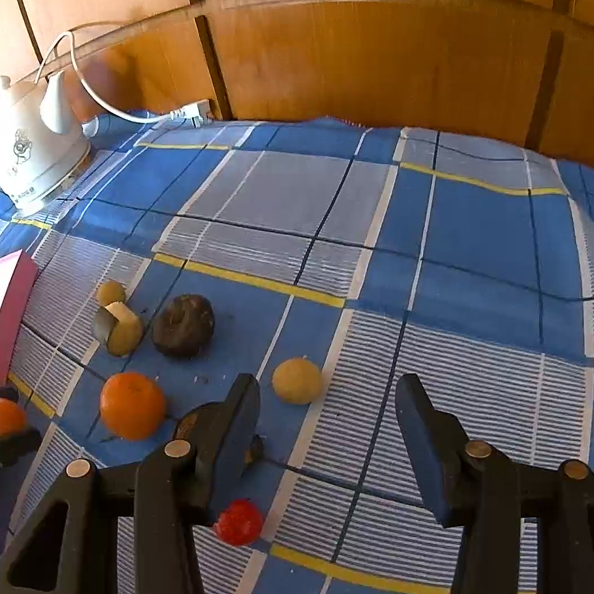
In OpenGL-style texture coordinates with v = 0 at the bottom of the image, which has the smaller v, the red fruit @ (238, 525) or the small yellow fruit @ (298, 377)?
The red fruit.

Taking error as where the robot ended minus where it should be, in image x increasing rightward: if it should be at the small yellow fruit @ (298, 377) but ended at the dark brown fruit chunk @ (184, 326), is the error positive or negative?
Negative.

Trimming the picture from its left side, which would disappear sooner: the dark brown fruit chunk @ (184, 326) or the small yellow fruit @ (298, 377)?
The dark brown fruit chunk.

